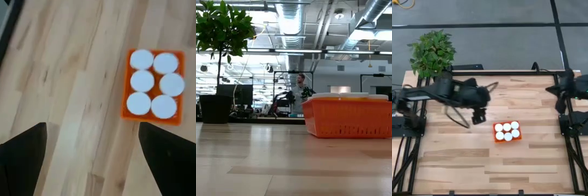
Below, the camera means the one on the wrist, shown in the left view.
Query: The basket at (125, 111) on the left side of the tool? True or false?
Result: False.
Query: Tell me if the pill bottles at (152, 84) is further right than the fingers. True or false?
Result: True.
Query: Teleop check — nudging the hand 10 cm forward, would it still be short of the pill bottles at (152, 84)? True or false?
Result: True.
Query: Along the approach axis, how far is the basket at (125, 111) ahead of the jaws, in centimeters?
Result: 23.3 cm.
